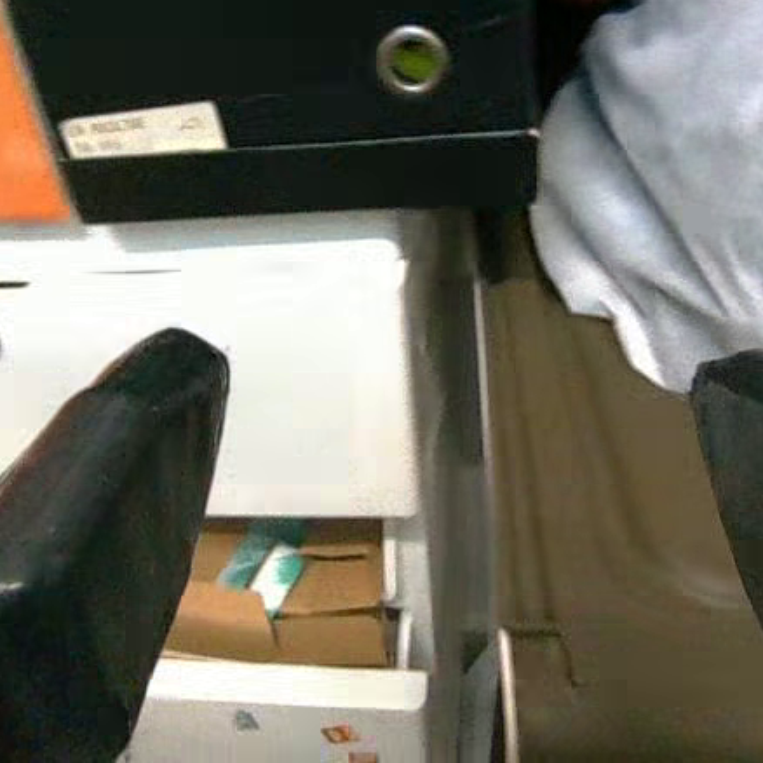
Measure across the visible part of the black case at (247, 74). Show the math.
Actual size ≈ 19.4 cm
Edge pixels: (30, 74), (542, 74)
Size in pixels = 542 - 30 = 512 px
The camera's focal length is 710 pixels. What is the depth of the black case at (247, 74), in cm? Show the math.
Distance from the camera = focal length · actual size / size in pixels = 710 · 19.4 / 512 = 26.9 cm
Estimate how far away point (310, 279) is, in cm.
30.3
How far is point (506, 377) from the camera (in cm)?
28.9
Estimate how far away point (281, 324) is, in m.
0.309
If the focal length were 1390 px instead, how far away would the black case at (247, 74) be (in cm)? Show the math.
Distance from the camera = focal length · actual size / size in pixels = 1390 · 19.4 / 512 = 52.7 cm
